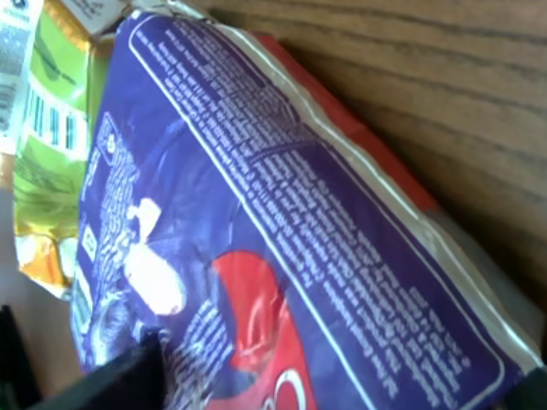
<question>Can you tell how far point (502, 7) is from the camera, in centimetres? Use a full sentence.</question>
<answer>Point (502, 7) appears at a camera distance of 9.1 cm.</answer>
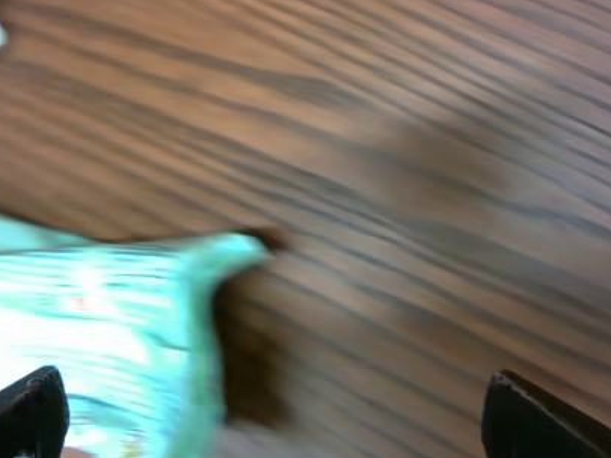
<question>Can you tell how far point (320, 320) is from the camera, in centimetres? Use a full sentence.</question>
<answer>Point (320, 320) appears at a camera distance of 14.2 cm.</answer>
